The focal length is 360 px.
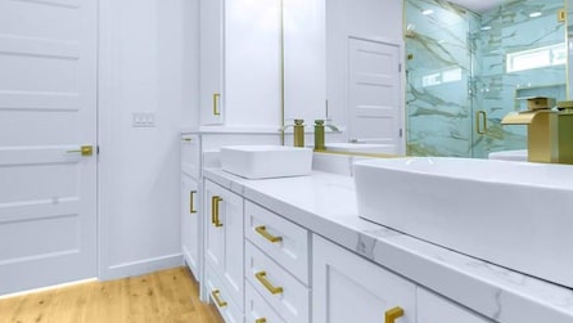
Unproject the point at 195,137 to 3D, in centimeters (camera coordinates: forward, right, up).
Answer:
(211, -52, 14)

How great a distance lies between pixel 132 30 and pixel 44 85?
0.65 metres

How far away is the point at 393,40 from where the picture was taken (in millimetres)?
1326

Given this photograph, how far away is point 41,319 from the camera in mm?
1946

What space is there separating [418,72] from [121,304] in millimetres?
1997

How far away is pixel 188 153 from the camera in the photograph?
93.3 inches

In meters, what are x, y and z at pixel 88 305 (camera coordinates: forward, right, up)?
(2.09, -1.12, -0.81)

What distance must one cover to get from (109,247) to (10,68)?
1.23 metres

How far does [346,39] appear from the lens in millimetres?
1608

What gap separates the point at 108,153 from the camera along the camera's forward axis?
2402mm

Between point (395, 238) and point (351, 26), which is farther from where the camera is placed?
point (351, 26)

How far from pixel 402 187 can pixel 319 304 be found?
38 centimetres

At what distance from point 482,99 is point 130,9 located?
7.67 ft

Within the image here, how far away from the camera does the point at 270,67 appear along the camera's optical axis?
7.56 feet

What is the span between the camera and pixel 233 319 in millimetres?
1502

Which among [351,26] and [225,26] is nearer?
[351,26]

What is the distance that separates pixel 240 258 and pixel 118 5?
2.00 m

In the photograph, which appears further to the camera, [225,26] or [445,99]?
[225,26]

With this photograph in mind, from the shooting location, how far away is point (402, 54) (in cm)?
129

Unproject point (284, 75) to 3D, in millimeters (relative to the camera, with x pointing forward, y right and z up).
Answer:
(2276, -7, 553)

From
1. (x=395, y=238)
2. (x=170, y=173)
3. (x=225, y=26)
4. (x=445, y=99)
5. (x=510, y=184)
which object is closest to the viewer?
(x=510, y=184)

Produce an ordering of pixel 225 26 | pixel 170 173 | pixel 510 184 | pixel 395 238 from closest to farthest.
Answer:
pixel 510 184 < pixel 395 238 < pixel 225 26 < pixel 170 173

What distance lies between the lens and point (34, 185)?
2.26 metres
